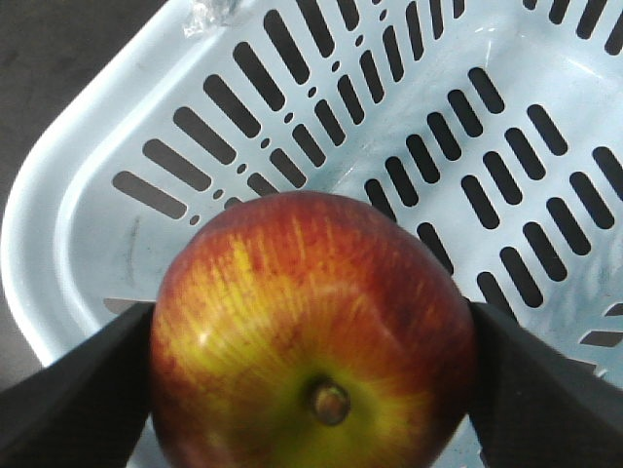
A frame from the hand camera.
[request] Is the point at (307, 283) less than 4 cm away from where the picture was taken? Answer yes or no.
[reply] no
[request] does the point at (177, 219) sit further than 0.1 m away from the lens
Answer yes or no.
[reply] yes
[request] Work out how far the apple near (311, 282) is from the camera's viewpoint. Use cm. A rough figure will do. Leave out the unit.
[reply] 9
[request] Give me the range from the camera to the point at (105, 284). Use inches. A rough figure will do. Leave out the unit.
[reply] 6
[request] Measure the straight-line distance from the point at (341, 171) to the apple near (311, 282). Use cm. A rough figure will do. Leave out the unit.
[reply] 20
